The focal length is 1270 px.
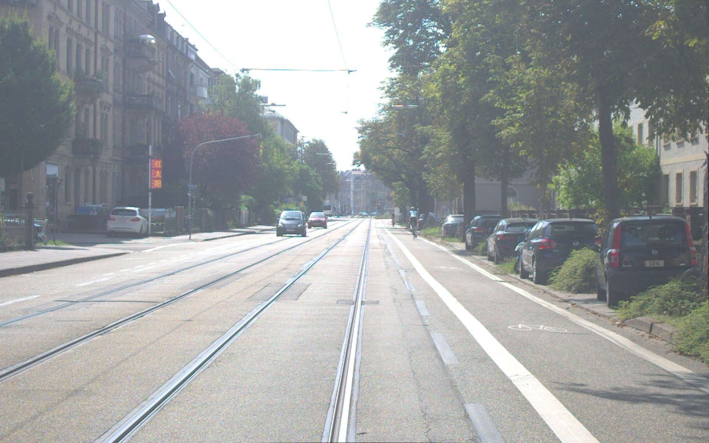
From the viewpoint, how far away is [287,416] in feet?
31.0

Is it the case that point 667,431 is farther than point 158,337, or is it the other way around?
point 158,337

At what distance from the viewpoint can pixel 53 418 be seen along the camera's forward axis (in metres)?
9.28

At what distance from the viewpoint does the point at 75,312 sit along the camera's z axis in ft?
59.7

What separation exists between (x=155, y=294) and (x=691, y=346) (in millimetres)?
10861

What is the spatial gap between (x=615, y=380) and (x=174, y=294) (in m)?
11.6

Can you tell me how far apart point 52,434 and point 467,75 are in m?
38.8

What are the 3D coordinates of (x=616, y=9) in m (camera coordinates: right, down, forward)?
(5.04, -3.93, 24.08)

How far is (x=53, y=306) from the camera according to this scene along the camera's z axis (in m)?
19.5

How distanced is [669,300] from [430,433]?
33.8ft

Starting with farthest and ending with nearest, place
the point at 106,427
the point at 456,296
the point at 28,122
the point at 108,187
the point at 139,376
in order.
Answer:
the point at 108,187
the point at 28,122
the point at 456,296
the point at 139,376
the point at 106,427

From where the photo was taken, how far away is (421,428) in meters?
9.12

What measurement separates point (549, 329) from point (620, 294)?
4.24 meters

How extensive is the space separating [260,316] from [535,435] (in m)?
9.74

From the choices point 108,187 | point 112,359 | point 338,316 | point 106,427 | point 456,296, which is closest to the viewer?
point 106,427

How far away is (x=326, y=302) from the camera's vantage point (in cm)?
2085

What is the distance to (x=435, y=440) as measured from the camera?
28.4 ft

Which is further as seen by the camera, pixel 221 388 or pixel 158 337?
pixel 158 337

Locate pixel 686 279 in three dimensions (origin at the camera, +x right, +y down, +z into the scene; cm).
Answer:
(496, 92, 1876)

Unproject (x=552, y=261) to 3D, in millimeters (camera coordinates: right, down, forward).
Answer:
(4512, 991, 28534)

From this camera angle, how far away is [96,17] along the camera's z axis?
249 feet

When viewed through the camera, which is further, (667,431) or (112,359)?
(112,359)

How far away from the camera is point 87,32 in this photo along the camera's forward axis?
73296 millimetres
